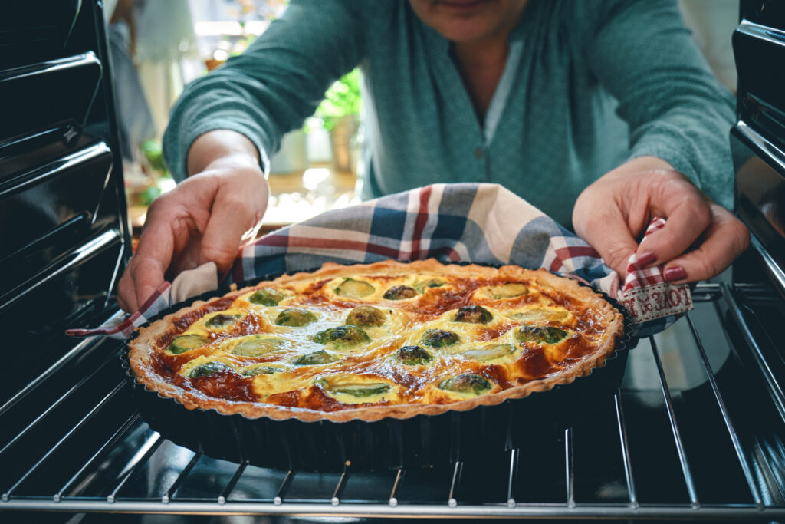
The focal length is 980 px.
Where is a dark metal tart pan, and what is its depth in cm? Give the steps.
Position in the image: (385, 431)
Edges: (153, 427), (616, 388)
Size in pixels = sqrt((616 - 153)**2 + (427 - 388)**2) = 465 px
True size ~ 21.9 cm
Distance from the camera = focal length * true size / size in pixels = 980 * 21.9 / 465 = 46.2 cm
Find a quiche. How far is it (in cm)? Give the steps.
Position in the image: (376, 341)
Edges: (129, 357), (619, 322)
Size in pixels = sqrt((619 - 129)**2 + (357 - 322)**2) = 491 px
True size ~ 28.2 cm
Distance from the camera = focal length * true size / size in pixels = 980 * 28.2 / 491 = 56.3 cm
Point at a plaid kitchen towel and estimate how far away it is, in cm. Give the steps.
Position in the image: (440, 240)
Edges: (73, 330), (685, 288)
Size in pixels = sqrt((685 - 73)**2 + (330 - 288)**2) = 613 px
True size ~ 42.1 cm
Distance from the camera = focal length * true size / size in pixels = 980 * 42.1 / 613 = 67.3 cm
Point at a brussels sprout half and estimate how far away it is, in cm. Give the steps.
Position in the image: (355, 388)
Edges: (316, 383), (389, 389)
Size in pixels = sqrt((389 - 316)**2 + (389 - 383)**2) = 73 px
True size ~ 3.8 cm
Distance from the camera = focal length * true size / size in pixels = 980 * 3.8 / 73 = 51.0 cm
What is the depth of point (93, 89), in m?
0.57
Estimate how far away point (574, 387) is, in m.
0.49
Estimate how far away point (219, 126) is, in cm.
74.0
